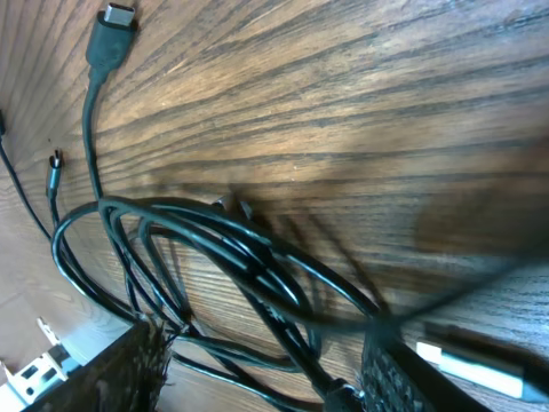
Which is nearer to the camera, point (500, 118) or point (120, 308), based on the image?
point (500, 118)

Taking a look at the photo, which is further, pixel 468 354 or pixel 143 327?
pixel 468 354

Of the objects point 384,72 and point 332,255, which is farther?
point 332,255

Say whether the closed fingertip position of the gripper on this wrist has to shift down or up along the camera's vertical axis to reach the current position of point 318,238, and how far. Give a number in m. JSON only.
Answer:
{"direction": "up", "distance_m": 0.023}

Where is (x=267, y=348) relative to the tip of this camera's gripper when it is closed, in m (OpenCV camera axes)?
(-0.002, 0.039, 0.097)

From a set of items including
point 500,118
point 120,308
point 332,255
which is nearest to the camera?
point 500,118

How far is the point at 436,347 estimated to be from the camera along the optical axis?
117mm

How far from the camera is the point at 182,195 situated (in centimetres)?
16.5

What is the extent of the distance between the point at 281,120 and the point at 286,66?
1.6 centimetres

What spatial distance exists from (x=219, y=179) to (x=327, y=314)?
0.066m

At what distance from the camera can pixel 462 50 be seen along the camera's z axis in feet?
0.236

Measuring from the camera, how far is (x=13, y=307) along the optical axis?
79.1 centimetres

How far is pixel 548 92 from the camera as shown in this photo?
67 mm

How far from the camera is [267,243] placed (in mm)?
126

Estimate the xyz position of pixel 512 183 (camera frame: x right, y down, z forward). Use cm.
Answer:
(5.1, -0.5, 7.9)

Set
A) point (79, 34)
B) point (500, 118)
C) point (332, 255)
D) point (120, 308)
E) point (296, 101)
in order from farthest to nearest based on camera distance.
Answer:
point (120, 308), point (79, 34), point (332, 255), point (296, 101), point (500, 118)

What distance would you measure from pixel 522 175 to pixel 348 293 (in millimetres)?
63

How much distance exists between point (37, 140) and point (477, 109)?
0.862ft

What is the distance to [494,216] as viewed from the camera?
0.085m

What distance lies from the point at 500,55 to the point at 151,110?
0.389 ft

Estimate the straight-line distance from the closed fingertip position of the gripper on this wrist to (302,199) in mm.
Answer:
45

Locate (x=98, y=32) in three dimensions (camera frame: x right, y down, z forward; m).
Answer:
(-0.061, -0.061, 0.127)

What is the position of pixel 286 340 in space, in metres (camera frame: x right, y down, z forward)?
(0.005, 0.053, 0.147)

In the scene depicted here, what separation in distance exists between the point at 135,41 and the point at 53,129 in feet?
0.393

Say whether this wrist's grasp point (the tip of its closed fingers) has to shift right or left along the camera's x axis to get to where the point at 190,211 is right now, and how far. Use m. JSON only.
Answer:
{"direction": "left", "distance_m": 0.029}

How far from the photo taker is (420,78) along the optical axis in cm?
7.9

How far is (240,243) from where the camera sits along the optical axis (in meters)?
0.128
